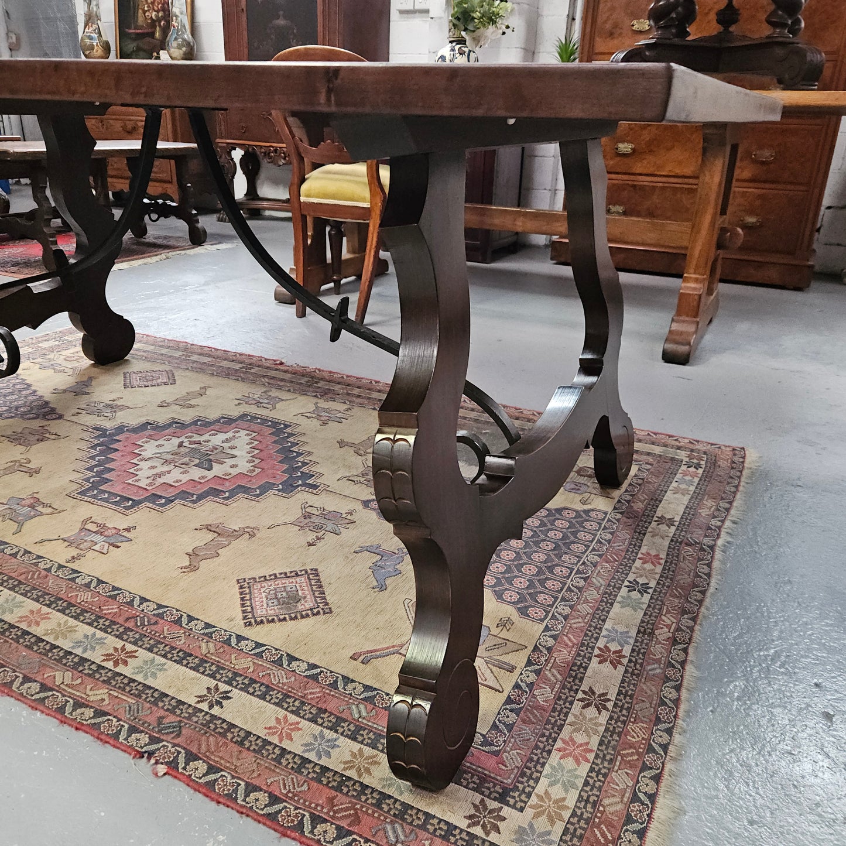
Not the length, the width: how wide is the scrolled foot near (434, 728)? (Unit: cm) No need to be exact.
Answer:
Around 10 cm, I'd say.
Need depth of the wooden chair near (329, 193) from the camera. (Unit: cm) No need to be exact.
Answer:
Looks like 305 cm.
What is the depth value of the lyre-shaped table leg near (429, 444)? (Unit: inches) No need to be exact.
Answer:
The lyre-shaped table leg near (429, 444) sits about 51 in away.
